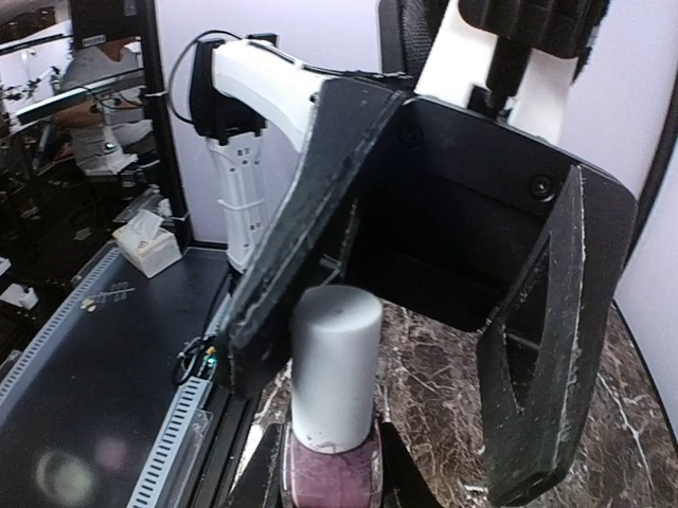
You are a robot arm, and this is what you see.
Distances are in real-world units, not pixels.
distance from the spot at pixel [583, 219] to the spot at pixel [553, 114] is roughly 2 inches
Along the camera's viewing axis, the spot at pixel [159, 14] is 21 inches out.
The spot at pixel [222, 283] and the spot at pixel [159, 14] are 22 inches apart.
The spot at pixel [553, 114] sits 4 inches from the camera.
